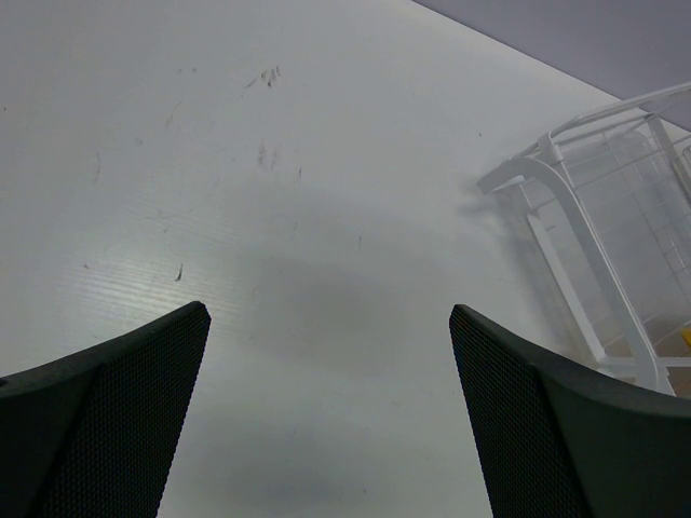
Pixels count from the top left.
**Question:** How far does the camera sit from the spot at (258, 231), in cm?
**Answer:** 37.9 cm

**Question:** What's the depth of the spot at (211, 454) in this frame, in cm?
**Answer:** 32.8 cm

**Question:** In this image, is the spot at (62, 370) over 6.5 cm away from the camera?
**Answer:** yes

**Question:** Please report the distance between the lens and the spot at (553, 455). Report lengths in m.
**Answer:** 0.076 m

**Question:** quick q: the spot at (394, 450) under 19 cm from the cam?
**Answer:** no

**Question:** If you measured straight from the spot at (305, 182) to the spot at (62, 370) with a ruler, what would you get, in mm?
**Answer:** 334 mm

